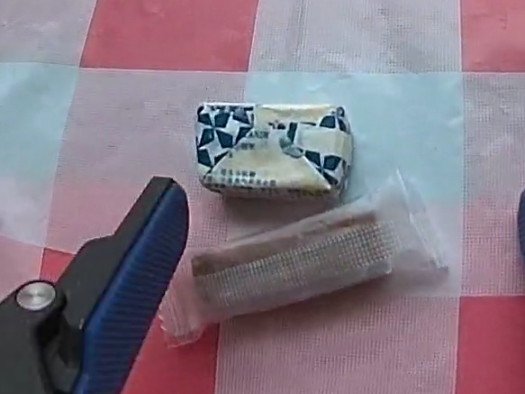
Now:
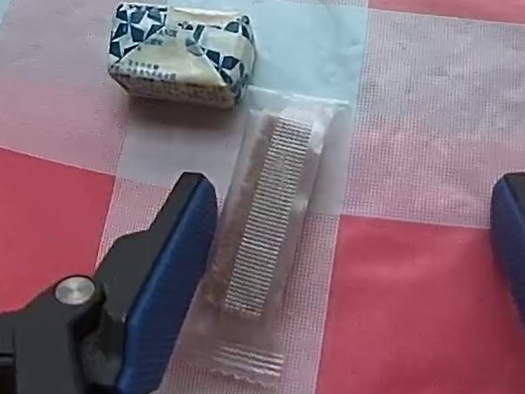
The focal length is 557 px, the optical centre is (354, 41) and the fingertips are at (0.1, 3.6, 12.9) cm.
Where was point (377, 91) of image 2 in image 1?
[483, 164]
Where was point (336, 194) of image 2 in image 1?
[452, 274]
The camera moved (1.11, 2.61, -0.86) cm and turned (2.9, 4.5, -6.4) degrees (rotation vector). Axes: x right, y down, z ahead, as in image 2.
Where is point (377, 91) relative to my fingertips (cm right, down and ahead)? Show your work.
Match in image 1: (483, 164)
Lens distortion: small
With the camera's turn undone = (483, 164) rotated by (-2.9, -4.5, 6.4) degrees = (423, 203)
Disparity in y = 203 - 91 = 112 px
Pixels from centre = 203 - 41 = 162 px
Depth = (focal length * move down - pixels from centre * move ahead) / disparity = (557 * 2.61 - 162 * (-0.86)) / 112 = (1453.77 - (-139.32)) / 112 = 1593.09 / 112 = 14.2 cm
Right of the camera = (x - centre x) * depth / focal length = (377 - 354) * 14.2 / 557 = 0.6 cm
Down from the camera = (y - centre y) * depth / focal length = (91 - 41) * 14.2 / 557 = 1.3 cm
From the fingertips = (right, down, depth) - fingertips = (0.6, 1.3, 14.2) - (0.1, 3.6, 12.9) = (0.5, -2.3, 1.3) cm
Between the fingers? no
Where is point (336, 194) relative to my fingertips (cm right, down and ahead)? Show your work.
Match in image 1: (452, 274)
Lens distortion: too large to triangulate
Estimated depth: about 12.4 cm
Right of the camera = (x - centre x) * depth / focal length = (336 - 354) * 12.4 / 557 = -0.4 cm
Down from the camera = (y - centre y) * depth / focal length = (194 - 41) * 12.4 / 557 = 3.4 cm
From the fingertips = (right, down, depth) - fingertips = (-0.4, 3.4, 12.4) - (0.1, 3.6, 12.9) = (-0.5, -0.2, -0.5) cm
Between the fingers? yes
